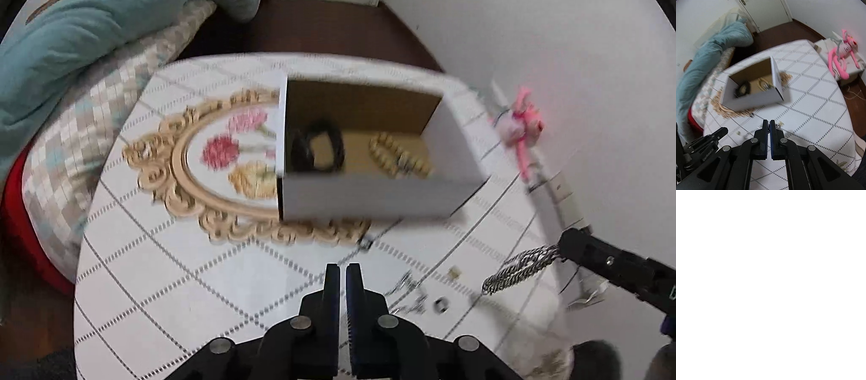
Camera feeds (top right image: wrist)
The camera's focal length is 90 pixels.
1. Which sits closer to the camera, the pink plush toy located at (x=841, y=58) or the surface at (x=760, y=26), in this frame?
pink plush toy located at (x=841, y=58)
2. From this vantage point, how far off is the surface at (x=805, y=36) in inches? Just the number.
43.1
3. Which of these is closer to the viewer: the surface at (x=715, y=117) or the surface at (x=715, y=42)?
surface at (x=715, y=117)
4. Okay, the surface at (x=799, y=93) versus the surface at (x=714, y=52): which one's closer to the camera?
surface at (x=799, y=93)
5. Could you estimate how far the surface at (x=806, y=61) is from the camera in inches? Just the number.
11.2
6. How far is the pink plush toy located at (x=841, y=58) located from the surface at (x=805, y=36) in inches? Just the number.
33.3
